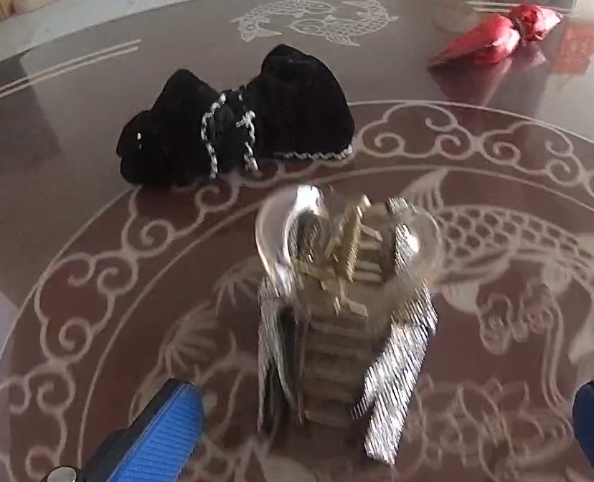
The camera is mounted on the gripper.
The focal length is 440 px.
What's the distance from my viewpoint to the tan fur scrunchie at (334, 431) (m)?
no tan fur scrunchie in this image
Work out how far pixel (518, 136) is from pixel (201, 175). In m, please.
0.153
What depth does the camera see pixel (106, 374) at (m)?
0.146
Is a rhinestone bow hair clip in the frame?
yes
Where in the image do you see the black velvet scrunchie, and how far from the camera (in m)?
(238, 118), 0.168 meters
